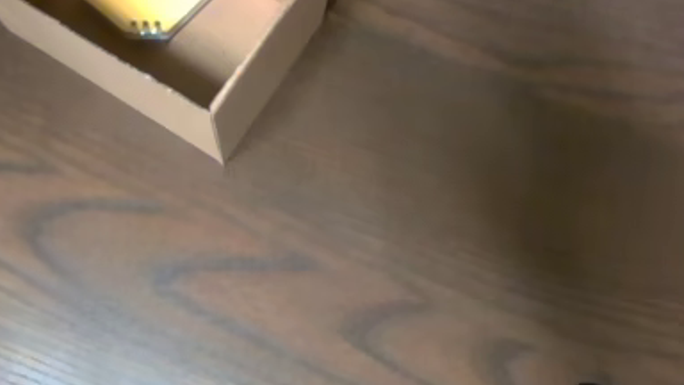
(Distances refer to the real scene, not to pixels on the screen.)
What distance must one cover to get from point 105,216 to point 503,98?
301 millimetres

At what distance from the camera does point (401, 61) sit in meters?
0.443

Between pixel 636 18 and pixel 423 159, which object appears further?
pixel 636 18

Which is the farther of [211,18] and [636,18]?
[636,18]

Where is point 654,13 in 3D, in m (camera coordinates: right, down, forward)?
(0.239, -0.138, 0.481)

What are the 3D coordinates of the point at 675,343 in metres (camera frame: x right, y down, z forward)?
(0.229, 0.105, 0.422)

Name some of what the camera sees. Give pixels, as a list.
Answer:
- small tan cardboard box (93,63)

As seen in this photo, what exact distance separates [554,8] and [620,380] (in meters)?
0.278

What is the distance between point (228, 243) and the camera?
395 millimetres

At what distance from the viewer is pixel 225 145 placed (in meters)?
0.380

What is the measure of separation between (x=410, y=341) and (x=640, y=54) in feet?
0.926

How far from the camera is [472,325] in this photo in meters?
0.406

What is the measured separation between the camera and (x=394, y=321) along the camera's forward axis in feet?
1.307

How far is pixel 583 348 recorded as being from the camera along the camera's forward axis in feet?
1.352

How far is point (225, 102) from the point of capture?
32.4 centimetres

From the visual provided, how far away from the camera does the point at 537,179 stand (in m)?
0.436

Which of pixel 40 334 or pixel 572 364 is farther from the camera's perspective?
pixel 572 364

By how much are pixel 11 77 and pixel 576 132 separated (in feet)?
1.366
